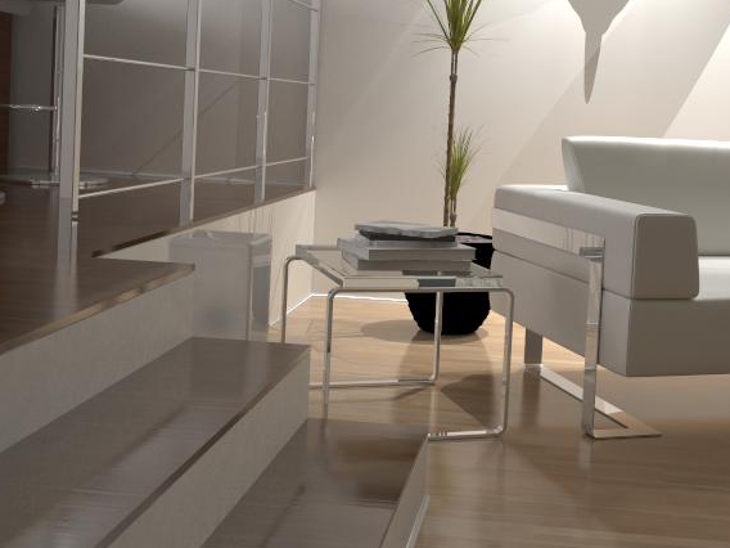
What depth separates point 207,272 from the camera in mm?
2552

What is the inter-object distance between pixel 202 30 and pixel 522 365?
6.70 feet

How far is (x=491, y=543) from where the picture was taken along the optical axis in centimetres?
213

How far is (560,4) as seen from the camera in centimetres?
437

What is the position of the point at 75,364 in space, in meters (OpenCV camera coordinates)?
(-0.45, 0.14, 1.82)

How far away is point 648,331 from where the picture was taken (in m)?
2.63

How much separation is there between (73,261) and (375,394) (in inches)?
43.3

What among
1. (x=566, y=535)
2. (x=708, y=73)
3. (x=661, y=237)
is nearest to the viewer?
(x=566, y=535)

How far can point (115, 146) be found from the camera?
4765mm

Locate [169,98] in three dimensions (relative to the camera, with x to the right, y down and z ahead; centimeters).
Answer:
(-81, -73, 470)

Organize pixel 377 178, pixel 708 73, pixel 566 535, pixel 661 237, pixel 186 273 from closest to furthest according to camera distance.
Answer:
1. pixel 566 535
2. pixel 186 273
3. pixel 661 237
4. pixel 708 73
5. pixel 377 178

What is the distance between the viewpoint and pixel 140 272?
2230 millimetres

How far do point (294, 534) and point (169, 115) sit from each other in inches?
127

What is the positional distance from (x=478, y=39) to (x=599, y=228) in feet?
6.20

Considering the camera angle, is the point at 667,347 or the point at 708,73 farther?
the point at 708,73

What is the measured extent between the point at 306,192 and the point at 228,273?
6.52ft

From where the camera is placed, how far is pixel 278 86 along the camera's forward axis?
15.1 ft

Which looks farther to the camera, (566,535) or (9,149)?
(9,149)

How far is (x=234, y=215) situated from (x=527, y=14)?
1614 millimetres

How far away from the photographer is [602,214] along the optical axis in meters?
2.74

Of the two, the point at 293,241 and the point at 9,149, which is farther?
the point at 9,149

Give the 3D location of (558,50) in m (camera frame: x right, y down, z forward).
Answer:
(0.77, -0.89, 4.40)

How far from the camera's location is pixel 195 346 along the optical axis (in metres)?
2.29
